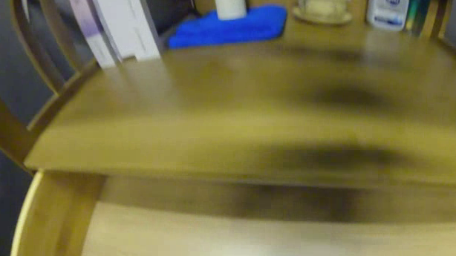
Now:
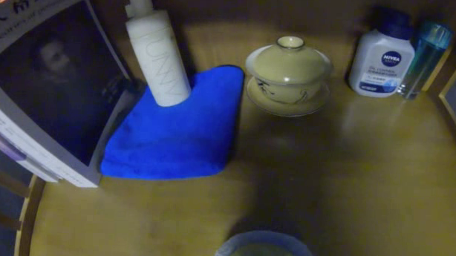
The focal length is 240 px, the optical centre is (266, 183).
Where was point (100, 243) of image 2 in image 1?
[148, 82]
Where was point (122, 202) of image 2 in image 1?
[181, 59]
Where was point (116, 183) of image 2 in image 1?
[177, 53]
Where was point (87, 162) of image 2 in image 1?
[160, 35]
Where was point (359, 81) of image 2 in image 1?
[373, 16]
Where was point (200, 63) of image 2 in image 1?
[253, 1]
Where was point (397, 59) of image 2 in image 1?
[397, 0]
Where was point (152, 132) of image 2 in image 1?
[218, 25]
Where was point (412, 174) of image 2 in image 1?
[425, 62]
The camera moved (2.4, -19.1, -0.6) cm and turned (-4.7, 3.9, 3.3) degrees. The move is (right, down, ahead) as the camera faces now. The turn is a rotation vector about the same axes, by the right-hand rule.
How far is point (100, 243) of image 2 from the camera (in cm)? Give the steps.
In image 1: (148, 82)
Lens distortion: too large to triangulate
Depth ≈ 18.5 cm
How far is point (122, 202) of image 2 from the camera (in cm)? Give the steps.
In image 1: (181, 59)
Lens distortion: too large to triangulate
Depth ≈ 20.5 cm
